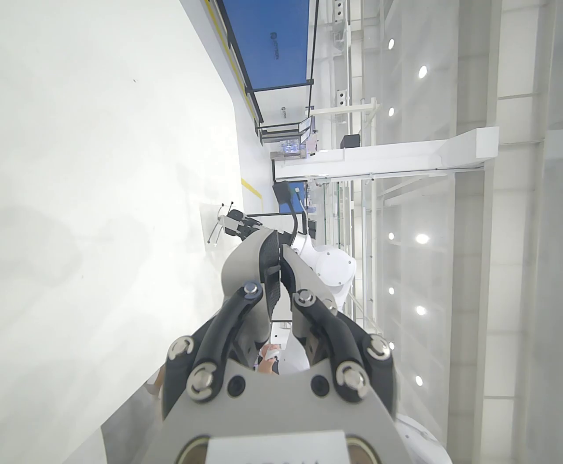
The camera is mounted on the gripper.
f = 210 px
the depth at the point at (372,214)? Give it in meters. Answer in a sentence.
The range from the camera to the point at (372,214) is 4.28 meters.

Work out how far the point at (403,112) is from the camera's viewpoint. Give it in meters. Answer in a sentence.
From where the picture was taken, the point at (403,112) is about 3.13 meters away.

Relative to the camera, is the point at (382,202) nearer than the point at (400,88)? (Y/N)
N.

Is the point at (420,185) more distant from the camera than 4 meters? (Y/N)
N.

